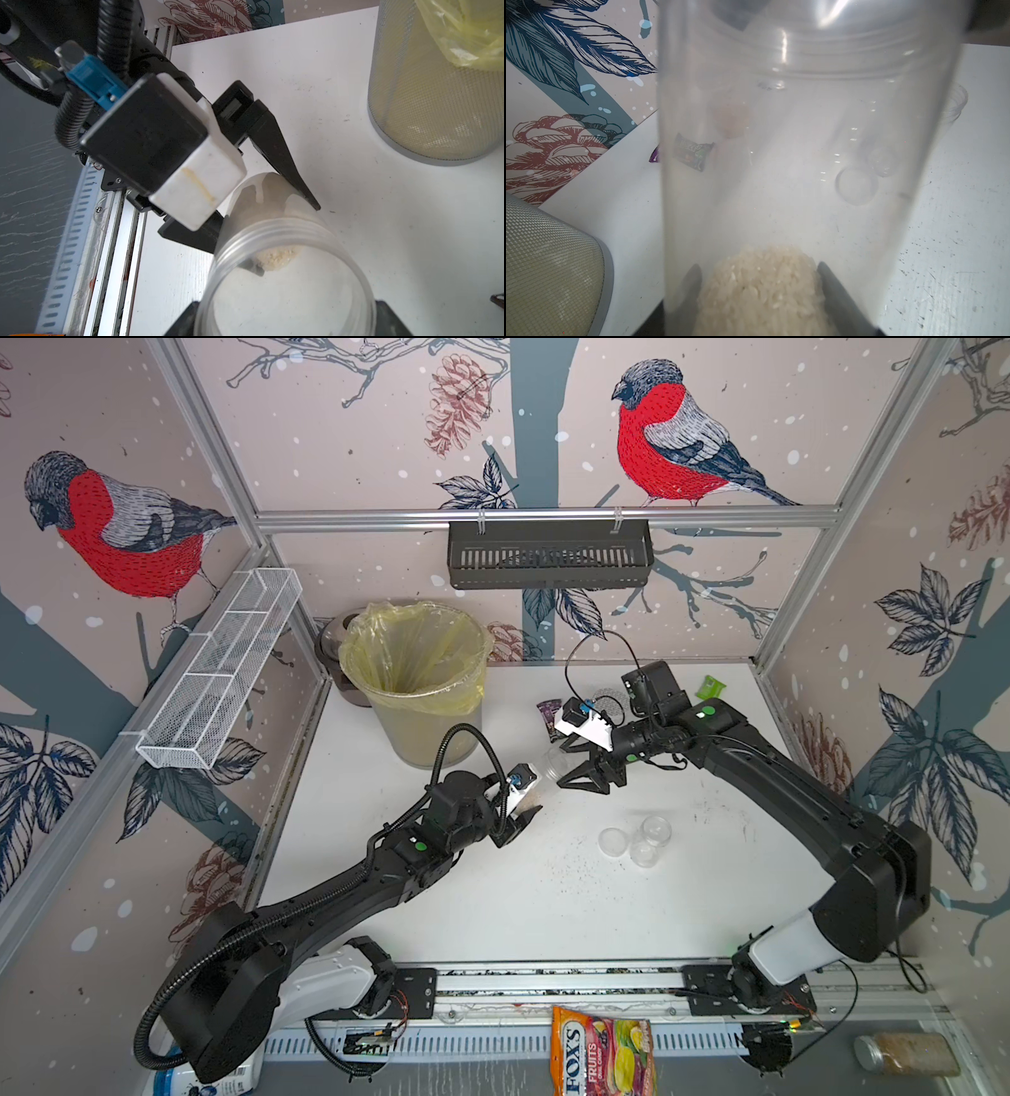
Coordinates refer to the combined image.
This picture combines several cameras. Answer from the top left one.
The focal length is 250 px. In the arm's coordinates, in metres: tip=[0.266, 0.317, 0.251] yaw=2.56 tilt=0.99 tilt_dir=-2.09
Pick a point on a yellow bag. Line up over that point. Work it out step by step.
Yellow bag: at (479, 44)
Spot straight below the gripper: (305, 321)
Error right in the picture ≈ 0.149 m
Error up in the picture ≈ 0.179 m
Picture right, in the arm's axes = (cos(yaw), sin(yaw)) = (cos(2.56), sin(2.56)) = (-0.836, 0.549)
Picture up, in the arm's axes = (-sin(yaw), cos(yaw)) = (-0.549, -0.836)
Move = error right * picture right + error up * picture up = 0.149 * (-0.836, 0.549) + 0.179 * (-0.549, -0.836) = (-0.223, -0.068) m
Target = tip + move = (0.266, 0.317) + (-0.223, -0.068) = (0.043, 0.249) m
Distance to move = sqrt((-0.223)^2 + (-0.068)^2) = 0.233 m
Lined up to begin with (within 0.02 m)? 0.233 >= 0.02, so no
